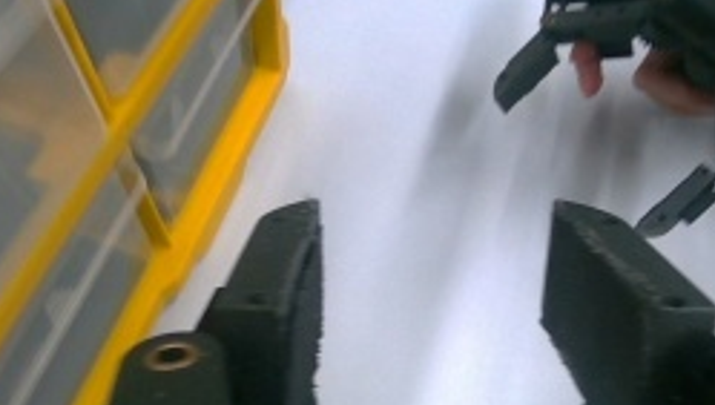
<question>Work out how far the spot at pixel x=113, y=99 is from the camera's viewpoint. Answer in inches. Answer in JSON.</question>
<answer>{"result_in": 8.6}</answer>
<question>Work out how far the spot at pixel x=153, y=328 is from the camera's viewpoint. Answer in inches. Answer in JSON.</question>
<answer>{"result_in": 12.1}</answer>
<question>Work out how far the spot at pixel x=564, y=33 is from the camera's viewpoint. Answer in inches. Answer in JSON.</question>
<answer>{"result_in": 12.0}</answer>
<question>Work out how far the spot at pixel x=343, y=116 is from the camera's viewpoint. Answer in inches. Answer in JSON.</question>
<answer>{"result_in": 15.0}</answer>
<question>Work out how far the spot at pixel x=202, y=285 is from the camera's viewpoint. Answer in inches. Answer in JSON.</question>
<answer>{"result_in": 12.6}</answer>
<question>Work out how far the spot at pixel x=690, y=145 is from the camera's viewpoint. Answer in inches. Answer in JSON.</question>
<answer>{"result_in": 15.1}</answer>
